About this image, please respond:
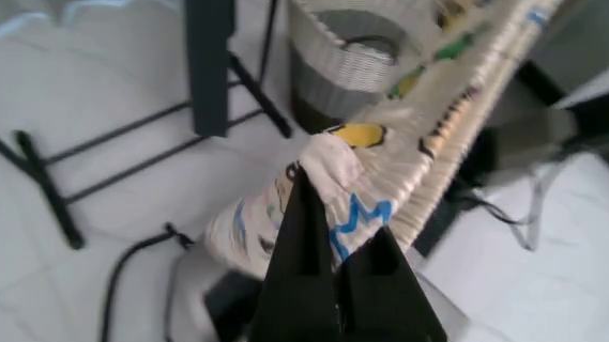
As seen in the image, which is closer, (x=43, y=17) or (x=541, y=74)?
(x=43, y=17)

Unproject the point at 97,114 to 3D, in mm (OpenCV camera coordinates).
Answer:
(-667, -181, 1101)

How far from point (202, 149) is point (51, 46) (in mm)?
648

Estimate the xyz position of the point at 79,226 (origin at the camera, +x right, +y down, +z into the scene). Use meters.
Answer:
(-0.628, 0.154, 0.947)

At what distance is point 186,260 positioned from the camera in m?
0.740

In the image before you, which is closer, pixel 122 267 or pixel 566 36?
pixel 122 267

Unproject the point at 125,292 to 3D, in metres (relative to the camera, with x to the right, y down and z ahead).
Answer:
(-0.476, 0.324, 0.904)

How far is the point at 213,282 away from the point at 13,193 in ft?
2.214

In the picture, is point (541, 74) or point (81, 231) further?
point (541, 74)

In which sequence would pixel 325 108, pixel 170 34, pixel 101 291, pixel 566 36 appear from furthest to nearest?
1. pixel 566 36
2. pixel 170 34
3. pixel 325 108
4. pixel 101 291

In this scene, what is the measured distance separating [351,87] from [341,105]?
0.085m

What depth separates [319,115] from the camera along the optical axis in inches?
44.87

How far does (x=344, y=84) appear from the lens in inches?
38.30

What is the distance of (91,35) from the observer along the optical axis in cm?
122.5

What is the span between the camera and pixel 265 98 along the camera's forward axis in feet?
4.068

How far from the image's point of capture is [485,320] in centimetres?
115.1

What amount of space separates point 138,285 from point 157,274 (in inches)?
2.19

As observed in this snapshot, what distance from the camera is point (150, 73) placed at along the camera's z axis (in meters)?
1.214

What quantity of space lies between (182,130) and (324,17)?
0.596 m

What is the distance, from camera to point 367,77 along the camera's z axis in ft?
3.103

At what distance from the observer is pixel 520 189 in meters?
1.402

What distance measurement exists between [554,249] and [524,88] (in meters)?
0.783

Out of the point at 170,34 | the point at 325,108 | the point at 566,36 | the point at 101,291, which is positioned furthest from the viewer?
the point at 566,36
